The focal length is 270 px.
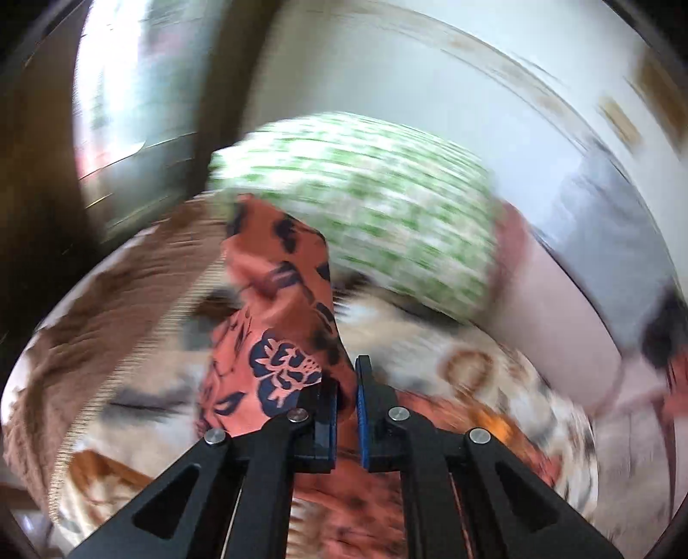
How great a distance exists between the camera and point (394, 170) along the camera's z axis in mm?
369

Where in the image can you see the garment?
(280, 310)

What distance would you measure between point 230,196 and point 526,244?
627 millimetres

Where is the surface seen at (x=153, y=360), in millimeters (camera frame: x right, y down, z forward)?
(-214, 73, 236)

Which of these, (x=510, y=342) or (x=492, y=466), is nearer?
(x=492, y=466)

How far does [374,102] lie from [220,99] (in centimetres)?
47.0

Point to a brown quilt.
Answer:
(107, 336)

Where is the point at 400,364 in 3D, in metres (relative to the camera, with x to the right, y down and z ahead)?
(0.084, 0.102, 0.375)

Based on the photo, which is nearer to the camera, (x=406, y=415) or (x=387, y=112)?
(x=406, y=415)

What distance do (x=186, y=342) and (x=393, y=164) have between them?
1.261ft

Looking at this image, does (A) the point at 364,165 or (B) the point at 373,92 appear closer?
(A) the point at 364,165

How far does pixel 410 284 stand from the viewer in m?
0.403

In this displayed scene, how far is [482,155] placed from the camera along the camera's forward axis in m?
0.585

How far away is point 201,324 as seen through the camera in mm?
291

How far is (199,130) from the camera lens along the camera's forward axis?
600 mm

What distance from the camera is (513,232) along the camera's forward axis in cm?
52.9

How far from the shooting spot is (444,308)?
0.428 m

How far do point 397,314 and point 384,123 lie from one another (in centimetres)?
38.1

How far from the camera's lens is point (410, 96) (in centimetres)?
57.7
